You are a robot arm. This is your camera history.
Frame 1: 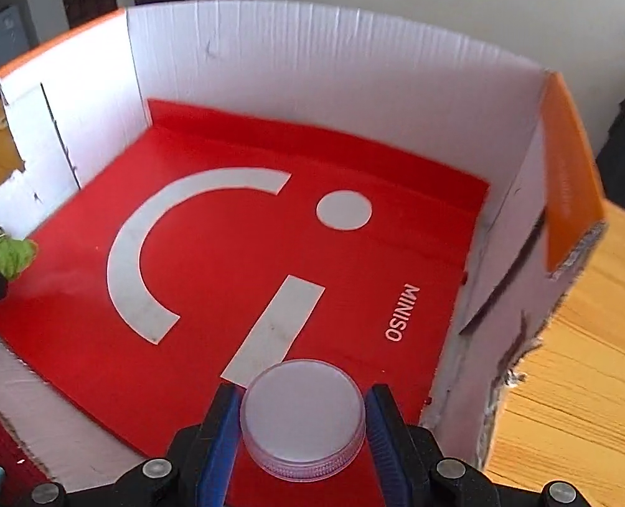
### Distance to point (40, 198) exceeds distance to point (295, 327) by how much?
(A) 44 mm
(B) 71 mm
(A)

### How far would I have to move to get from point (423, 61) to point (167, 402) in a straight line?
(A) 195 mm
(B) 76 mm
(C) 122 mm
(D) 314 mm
(A)

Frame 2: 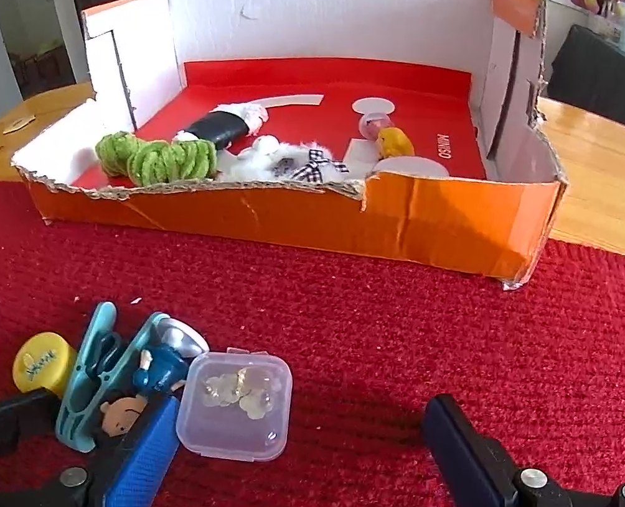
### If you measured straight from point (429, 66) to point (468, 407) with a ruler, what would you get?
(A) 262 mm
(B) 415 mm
(A)

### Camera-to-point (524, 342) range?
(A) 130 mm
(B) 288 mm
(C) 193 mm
(A)

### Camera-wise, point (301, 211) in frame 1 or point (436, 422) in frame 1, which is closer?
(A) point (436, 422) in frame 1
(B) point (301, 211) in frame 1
(A)

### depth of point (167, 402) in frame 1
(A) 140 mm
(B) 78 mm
(A)

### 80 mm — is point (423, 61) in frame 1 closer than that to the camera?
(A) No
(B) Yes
(A)

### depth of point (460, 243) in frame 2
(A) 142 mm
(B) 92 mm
(A)

